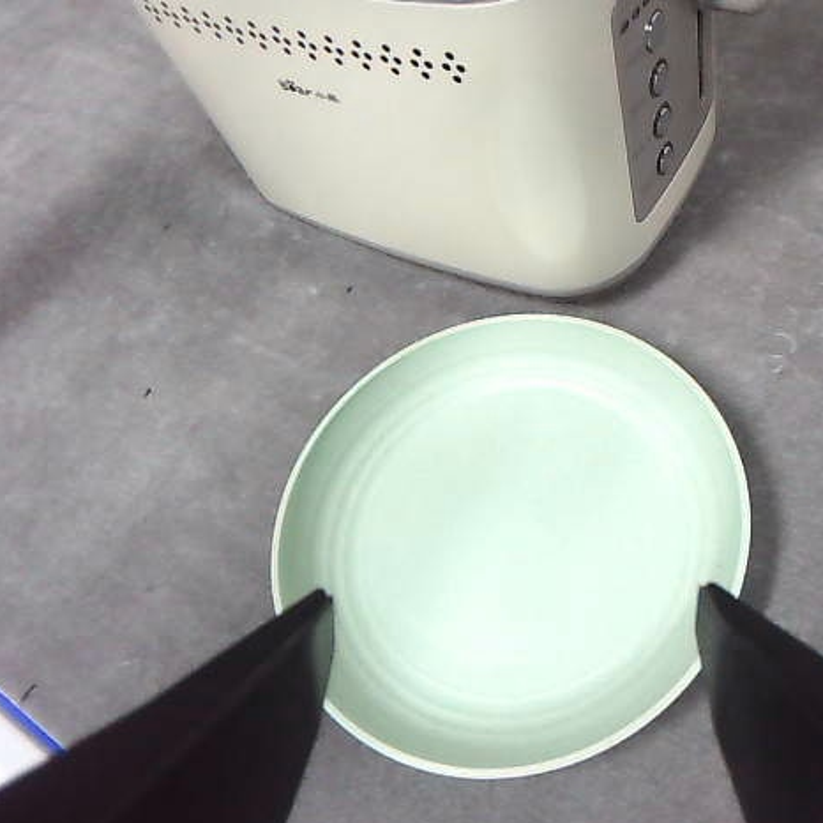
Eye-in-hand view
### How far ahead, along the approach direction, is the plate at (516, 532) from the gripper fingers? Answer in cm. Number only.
20.4

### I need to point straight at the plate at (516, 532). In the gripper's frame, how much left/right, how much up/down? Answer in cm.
right by 0.1; down by 10.0

